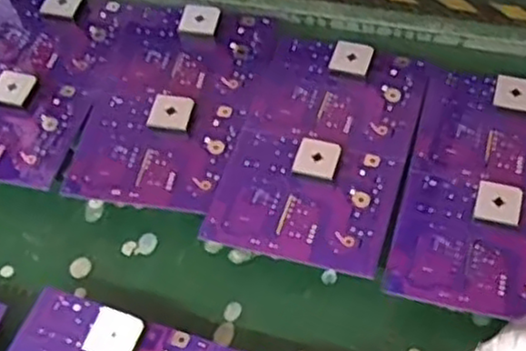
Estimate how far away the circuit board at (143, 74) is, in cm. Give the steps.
Edges: (226, 13), (148, 207)
Physical size: about 16.5 cm
Apparent size = sqrt((226 - 148)^2 + (207 - 13)^2) = 209 px
Focal length: about 720 px
Depth = focal length * physical size / apparent size = 720 * 16.5 / 209 = 56.8 cm
